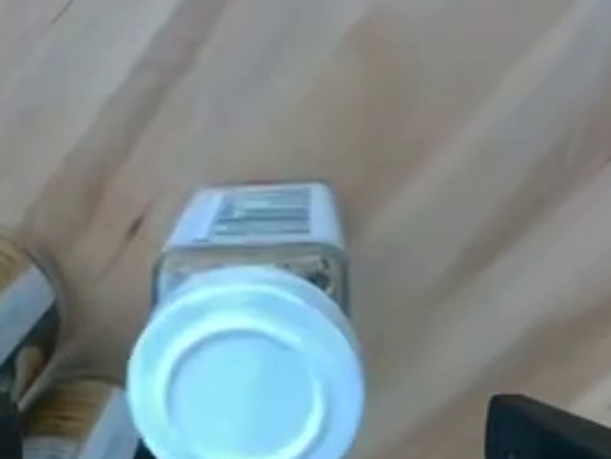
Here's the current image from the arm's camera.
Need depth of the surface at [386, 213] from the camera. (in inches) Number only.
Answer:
9.4
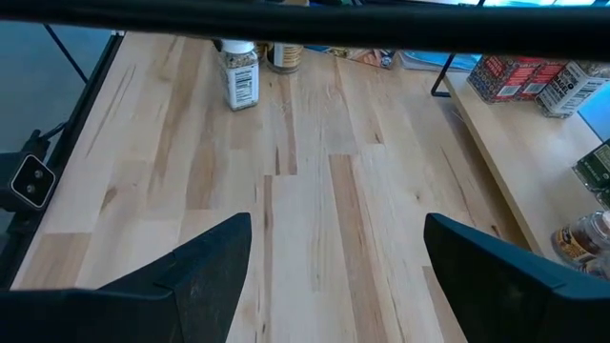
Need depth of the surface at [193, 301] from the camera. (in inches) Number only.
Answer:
2.6
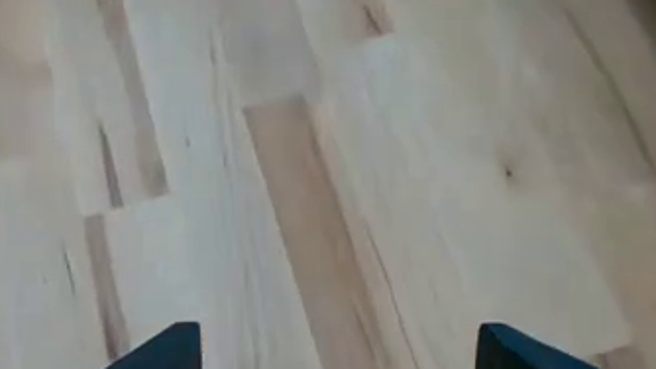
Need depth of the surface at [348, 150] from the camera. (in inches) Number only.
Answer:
12.2
